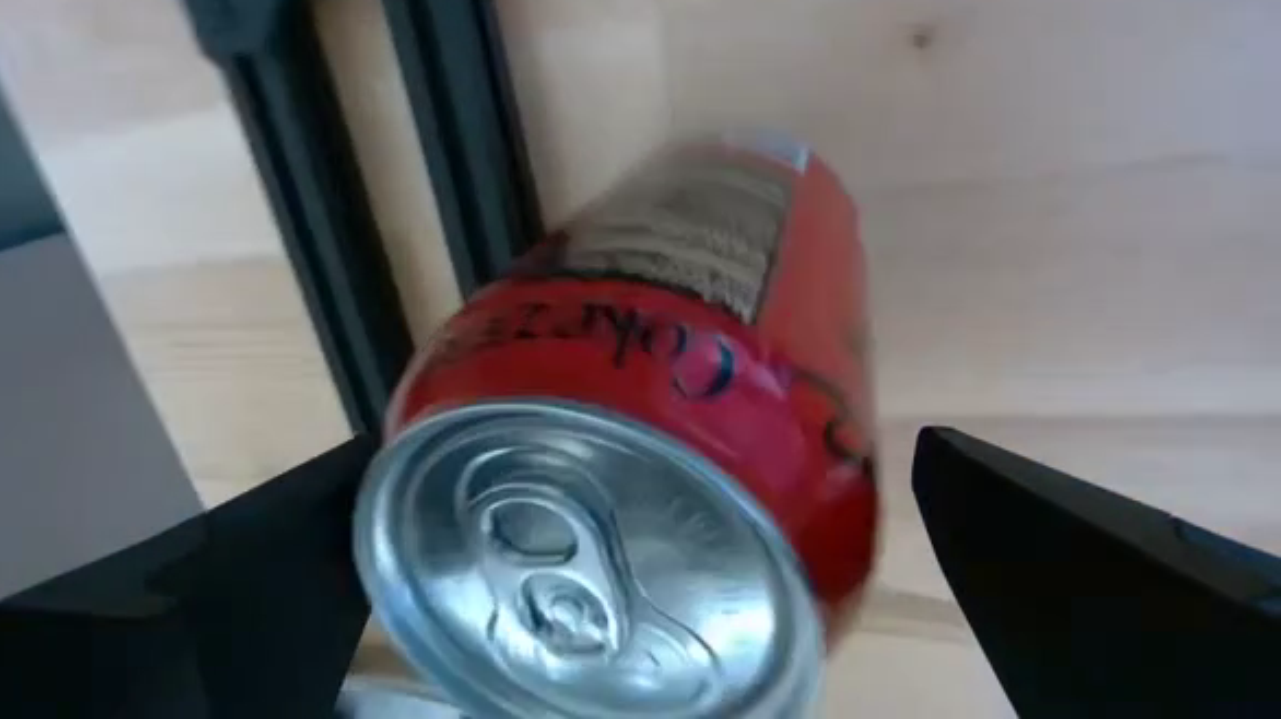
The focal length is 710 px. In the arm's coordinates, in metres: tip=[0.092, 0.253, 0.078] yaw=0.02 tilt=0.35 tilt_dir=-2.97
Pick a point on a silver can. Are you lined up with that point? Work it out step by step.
Silver can: at (584, 575)
Where the gripper would land: (653, 456)
Offset right in the image: about 0.002 m
Offset up in the image: about 0.006 m (as if seen from straight overhead; perspective puts the point's pixel below the landing spot)
Image right, in the arm's axes = (cos(yaw), sin(yaw)) = (cos(0.02), sin(0.02)) = (1.000, 0.020)
Image up, in the arm's axes = (-sin(yaw), cos(yaw)) = (-0.020, 1.000)
Move = offset right * image right + offset up * image up = 0.002 * (1.000, 0.020) + 0.006 * (-0.020, 1.000) = (0.002, 0.006) m
Goal = tip + move = (0.092, 0.253) + (0.002, 0.006) = (0.094, 0.259) m
Distance to move = sqrt(0.002^2 + 0.006^2) = 0.006 m
Lined up (within 0.02 m)? 0.006 < 0.02, so yes
